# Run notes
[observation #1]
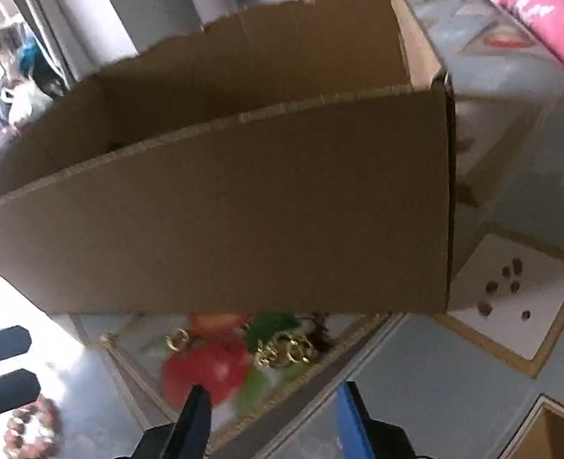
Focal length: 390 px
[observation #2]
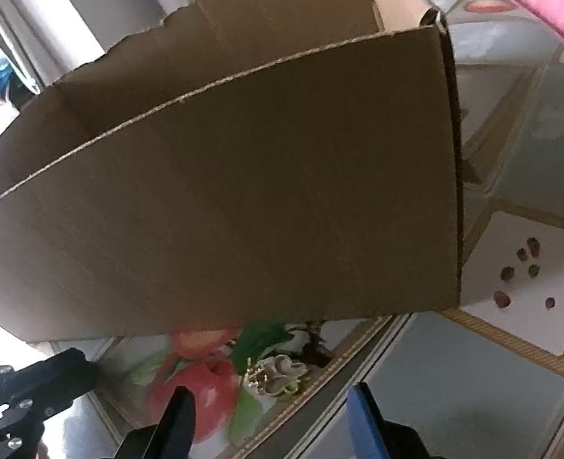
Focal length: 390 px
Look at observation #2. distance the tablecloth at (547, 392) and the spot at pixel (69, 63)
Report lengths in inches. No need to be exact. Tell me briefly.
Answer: 76 inches
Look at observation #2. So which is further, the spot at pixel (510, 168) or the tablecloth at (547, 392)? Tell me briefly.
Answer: The spot at pixel (510, 168).
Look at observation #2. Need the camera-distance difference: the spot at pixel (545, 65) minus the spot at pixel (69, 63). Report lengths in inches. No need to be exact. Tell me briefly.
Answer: Around -49 inches, I think.
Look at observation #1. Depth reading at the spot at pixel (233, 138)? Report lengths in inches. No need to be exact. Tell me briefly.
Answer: 5 inches or so.
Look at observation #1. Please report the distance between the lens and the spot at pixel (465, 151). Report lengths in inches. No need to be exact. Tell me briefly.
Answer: About 9 inches.
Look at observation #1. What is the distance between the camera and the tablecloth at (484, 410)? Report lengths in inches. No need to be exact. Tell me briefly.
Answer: 5 inches or so.
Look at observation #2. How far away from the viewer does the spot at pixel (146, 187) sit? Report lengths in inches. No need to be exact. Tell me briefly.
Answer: 4 inches.
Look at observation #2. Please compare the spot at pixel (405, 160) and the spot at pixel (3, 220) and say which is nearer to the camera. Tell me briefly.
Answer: The spot at pixel (405, 160), it seems.
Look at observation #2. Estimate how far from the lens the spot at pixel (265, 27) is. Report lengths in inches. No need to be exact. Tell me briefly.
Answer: Somewhere near 10 inches.
